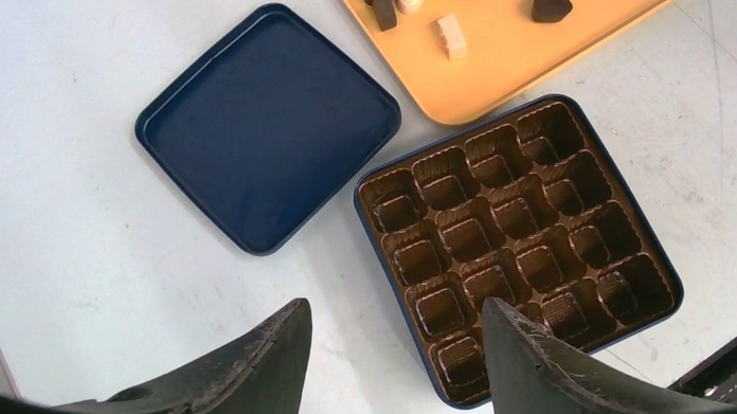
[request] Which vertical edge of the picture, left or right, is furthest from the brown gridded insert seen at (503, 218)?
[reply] left
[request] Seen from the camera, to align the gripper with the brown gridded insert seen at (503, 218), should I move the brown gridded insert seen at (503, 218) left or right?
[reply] left
